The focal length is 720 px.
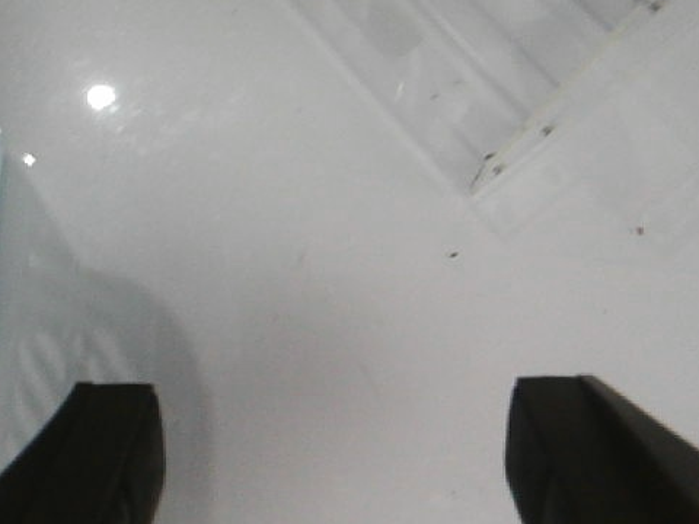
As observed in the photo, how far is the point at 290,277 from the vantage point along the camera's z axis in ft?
1.07

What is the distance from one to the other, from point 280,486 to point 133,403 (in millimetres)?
210

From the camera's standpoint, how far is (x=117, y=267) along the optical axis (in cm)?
32.2

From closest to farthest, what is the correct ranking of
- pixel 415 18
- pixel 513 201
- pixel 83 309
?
pixel 83 309, pixel 513 201, pixel 415 18

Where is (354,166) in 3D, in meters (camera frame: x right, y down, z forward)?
(0.002, -0.046, 0.344)

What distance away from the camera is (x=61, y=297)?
316 millimetres

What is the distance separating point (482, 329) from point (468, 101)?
11.5cm

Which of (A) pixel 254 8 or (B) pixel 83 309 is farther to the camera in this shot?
(A) pixel 254 8

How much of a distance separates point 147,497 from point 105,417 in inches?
0.52

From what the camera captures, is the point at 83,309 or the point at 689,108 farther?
the point at 689,108

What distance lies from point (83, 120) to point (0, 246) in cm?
7.2

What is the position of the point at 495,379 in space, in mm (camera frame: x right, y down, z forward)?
(64, 51, 320)

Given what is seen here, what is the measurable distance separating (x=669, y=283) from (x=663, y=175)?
2.13 inches

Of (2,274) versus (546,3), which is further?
(546,3)

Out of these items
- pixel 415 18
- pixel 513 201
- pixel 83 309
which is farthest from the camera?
pixel 415 18

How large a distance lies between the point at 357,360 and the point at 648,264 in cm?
14.3

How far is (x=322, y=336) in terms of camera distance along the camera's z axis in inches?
12.58

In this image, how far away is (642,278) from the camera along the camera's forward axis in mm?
338

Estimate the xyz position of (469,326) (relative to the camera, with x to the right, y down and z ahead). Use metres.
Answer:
(0.054, 0.029, 0.326)

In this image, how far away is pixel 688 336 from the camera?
0.33 metres

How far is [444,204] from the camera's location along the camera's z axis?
0.34m

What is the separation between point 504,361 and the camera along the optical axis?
0.32 metres

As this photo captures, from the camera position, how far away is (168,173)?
1.105 feet
